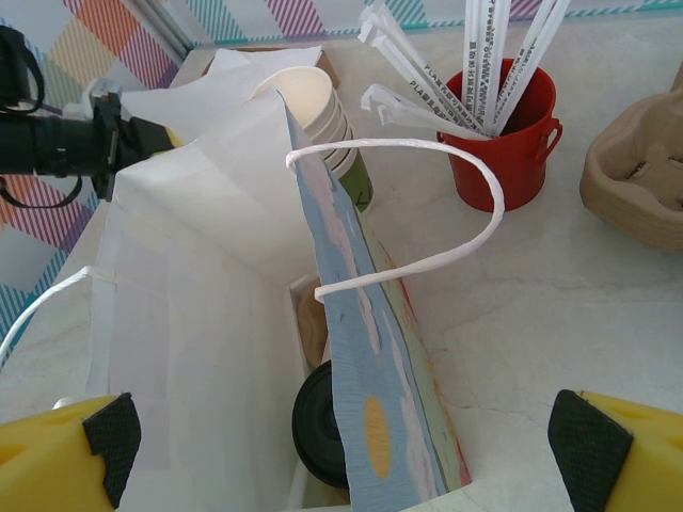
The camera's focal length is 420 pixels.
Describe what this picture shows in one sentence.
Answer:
An open paper bag with white handles stands on a pale counter with a black-lidded item inside, near a stack of paper cups, a red bucket of wrapped straws and a brown molded container, with yellow and black gripper fingers at the edges.
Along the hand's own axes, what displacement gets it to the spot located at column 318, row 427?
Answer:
left by 1.4 cm, down by 15.8 cm, forward by 13.8 cm
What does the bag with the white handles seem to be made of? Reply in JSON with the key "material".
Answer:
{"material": "paper"}
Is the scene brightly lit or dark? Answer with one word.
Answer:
Bright
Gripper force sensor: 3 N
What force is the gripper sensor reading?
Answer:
3 N
